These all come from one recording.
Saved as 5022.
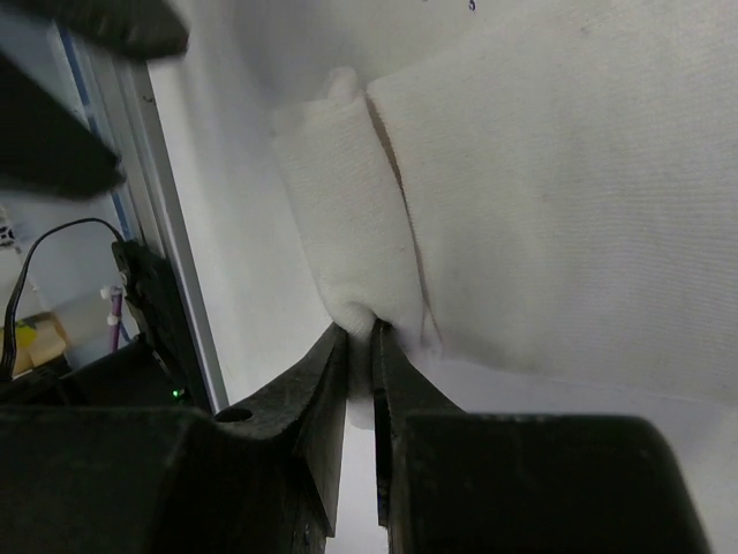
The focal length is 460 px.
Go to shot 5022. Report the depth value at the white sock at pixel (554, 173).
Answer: approx. 105mm
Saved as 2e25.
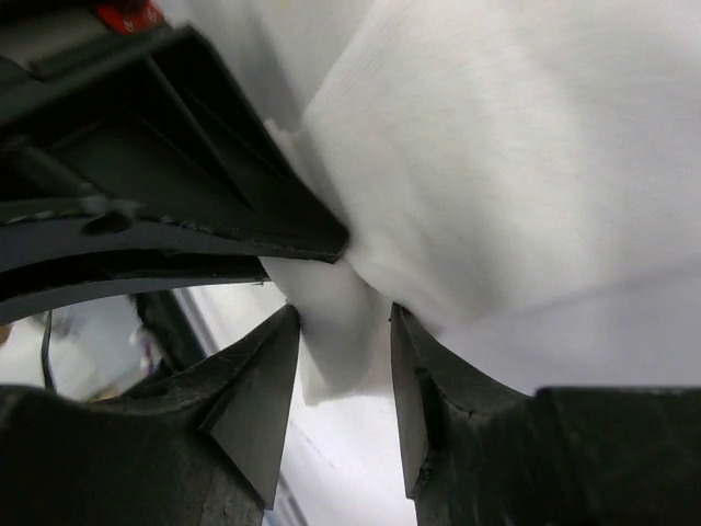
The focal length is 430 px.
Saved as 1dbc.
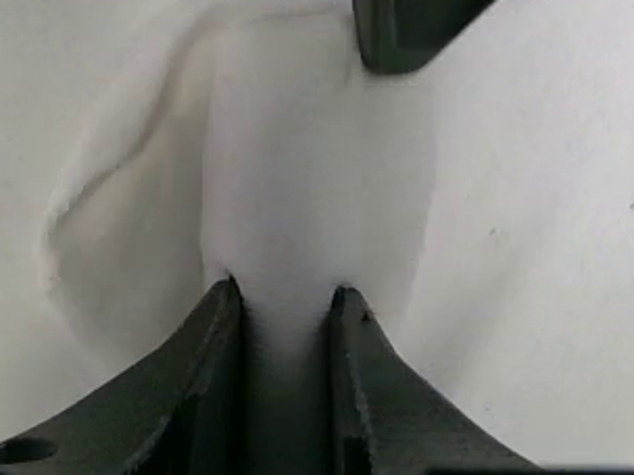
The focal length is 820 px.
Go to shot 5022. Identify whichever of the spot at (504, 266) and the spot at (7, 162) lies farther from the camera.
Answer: the spot at (504, 266)
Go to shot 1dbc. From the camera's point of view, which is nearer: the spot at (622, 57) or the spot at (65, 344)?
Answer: the spot at (65, 344)
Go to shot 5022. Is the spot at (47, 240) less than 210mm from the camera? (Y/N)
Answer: N
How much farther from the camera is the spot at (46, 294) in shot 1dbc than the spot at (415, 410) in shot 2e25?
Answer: 76mm
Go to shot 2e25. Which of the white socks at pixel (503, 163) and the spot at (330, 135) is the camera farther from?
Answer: the spot at (330, 135)
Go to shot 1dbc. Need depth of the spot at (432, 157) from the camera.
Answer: approx. 188mm
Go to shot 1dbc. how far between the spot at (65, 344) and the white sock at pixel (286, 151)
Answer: approx. 58mm
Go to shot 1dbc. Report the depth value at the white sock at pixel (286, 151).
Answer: approx. 141mm
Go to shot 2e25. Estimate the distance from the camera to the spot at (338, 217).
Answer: approx. 156mm
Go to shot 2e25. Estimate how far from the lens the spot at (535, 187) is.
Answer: approx. 106mm
